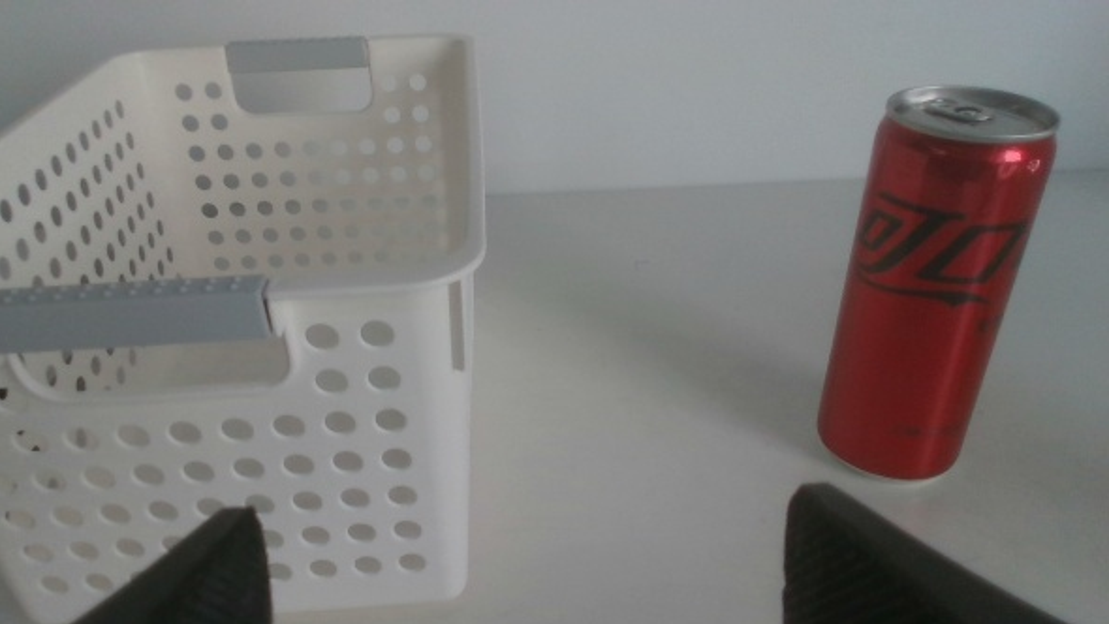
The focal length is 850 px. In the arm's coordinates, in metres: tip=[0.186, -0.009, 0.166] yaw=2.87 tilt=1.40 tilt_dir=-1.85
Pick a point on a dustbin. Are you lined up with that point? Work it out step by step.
Dustbin: at (207, 339)
Going straight down, the gripper lands: below the image
Error right in the image ≈ -0.083 m
Error up in the image ≈ 0.109 m
Image right, in the arm's axes = (cos(yaw), sin(yaw)) = (cos(2.87), sin(2.87)) = (-0.963, 0.268)
Image up, in the arm's axes = (-sin(yaw), cos(yaw)) = (-0.268, -0.963)
Move = error right * image right + error up * image up = -0.083 * (-0.963, 0.268) + 0.109 * (-0.268, -0.963) = (0.051, -0.127) m
Goal = tip + move = (0.186, -0.009) + (0.051, -0.127) = (0.237, -0.136) m
Length of the move = sqrt(0.051^2 + (-0.127)^2) = 0.137 m
Lined up (within 0.02 m)? 0.137 >= 0.02, so no
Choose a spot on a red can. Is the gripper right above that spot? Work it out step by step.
Red can: at (938, 282)
Going straight down, the gripper lands: below the image
Error right in the image ≈ 0.143 m
Error up in the image ≈ 0.170 m
Image right, in the arm's axes = (cos(yaw), sin(yaw)) = (cos(2.87), sin(2.87)) = (-0.963, 0.268)
Image up, in the arm's axes = (-sin(yaw), cos(yaw)) = (-0.268, -0.963)
Move = error right * image right + error up * image up = 0.143 * (-0.963, 0.268) + 0.170 * (-0.268, -0.963) = (-0.183, -0.125) m
Goal = tip + move = (0.186, -0.009) + (-0.183, -0.125) = (0.003, -0.134) m
Length of the move = sqrt((-0.183)^2 + (-0.125)^2) = 0.222 m
Lined up (within 0.02 m)? 0.222 >= 0.02, so no
